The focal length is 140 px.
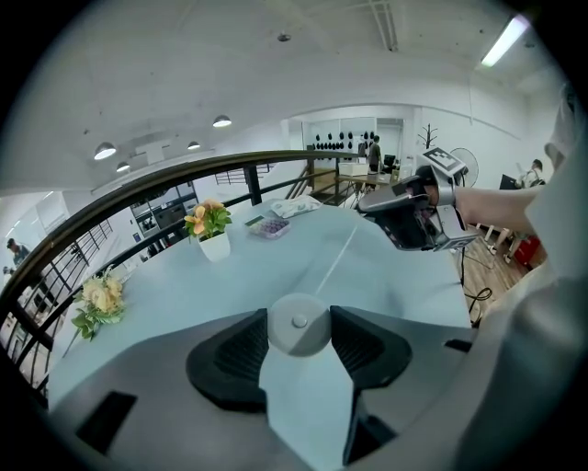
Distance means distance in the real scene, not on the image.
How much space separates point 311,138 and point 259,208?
5.379 metres

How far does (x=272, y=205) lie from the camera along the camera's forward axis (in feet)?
1.806

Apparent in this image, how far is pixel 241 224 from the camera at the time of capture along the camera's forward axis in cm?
49.0

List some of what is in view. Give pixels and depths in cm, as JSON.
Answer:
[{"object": "small round white tape measure", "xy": [299, 325], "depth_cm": 8.8}]

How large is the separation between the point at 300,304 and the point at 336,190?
201.0cm

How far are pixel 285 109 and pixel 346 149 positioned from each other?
8.031ft

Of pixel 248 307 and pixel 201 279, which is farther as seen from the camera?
pixel 201 279

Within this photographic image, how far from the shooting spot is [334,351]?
14.7 centimetres

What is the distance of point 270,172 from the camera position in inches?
101.53

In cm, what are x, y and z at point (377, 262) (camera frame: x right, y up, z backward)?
(17.7, -5.3, -28.0)

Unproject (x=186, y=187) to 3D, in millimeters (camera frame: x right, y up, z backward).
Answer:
(-4929, 2285, -5013)

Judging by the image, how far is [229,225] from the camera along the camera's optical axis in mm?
489

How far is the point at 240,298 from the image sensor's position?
229 mm

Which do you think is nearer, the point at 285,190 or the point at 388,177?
the point at 388,177

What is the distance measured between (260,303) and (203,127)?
650.9 cm

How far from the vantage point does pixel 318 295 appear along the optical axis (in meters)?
0.225

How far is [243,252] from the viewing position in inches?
13.62

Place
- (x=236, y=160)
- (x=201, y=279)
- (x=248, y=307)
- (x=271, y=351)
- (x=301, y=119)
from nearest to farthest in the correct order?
(x=271, y=351) → (x=248, y=307) → (x=201, y=279) → (x=236, y=160) → (x=301, y=119)
